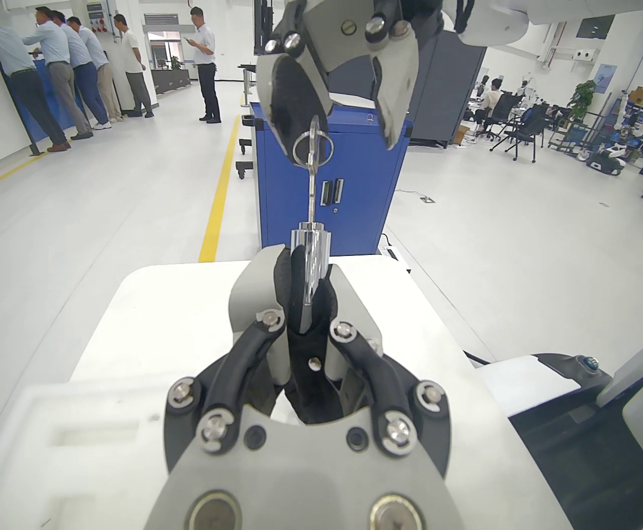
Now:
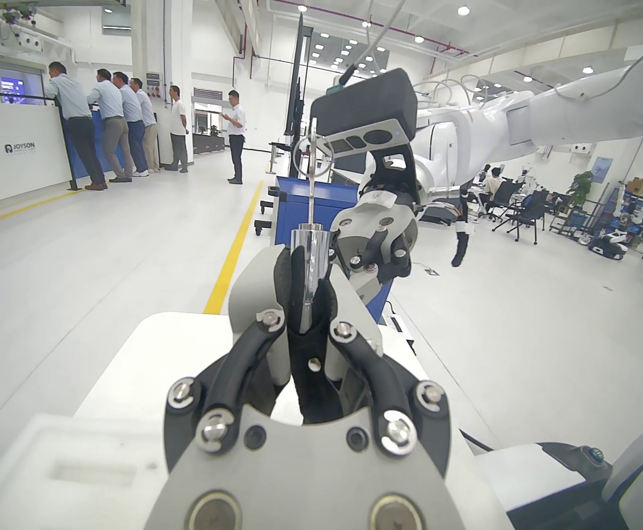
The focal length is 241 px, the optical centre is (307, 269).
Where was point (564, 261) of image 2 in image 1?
[562, 178]
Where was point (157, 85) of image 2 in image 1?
[102, 17]
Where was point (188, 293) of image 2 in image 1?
[178, 248]
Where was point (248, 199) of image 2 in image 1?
[226, 138]
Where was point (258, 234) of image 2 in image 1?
[241, 177]
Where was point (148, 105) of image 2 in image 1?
[95, 42]
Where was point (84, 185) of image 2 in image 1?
[46, 148]
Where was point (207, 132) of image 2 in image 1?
[167, 66]
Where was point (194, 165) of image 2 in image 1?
[160, 107]
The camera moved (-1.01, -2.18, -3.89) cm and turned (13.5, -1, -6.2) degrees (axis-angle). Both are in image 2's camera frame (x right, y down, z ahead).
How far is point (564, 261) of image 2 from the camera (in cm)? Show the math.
In image 1: (562, 178)
Lens distortion: too large to triangulate
Depth ≈ 358.4 cm
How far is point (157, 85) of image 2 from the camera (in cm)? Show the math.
In image 1: (102, 17)
Lens distortion: too large to triangulate
Depth ≈ 457.0 cm
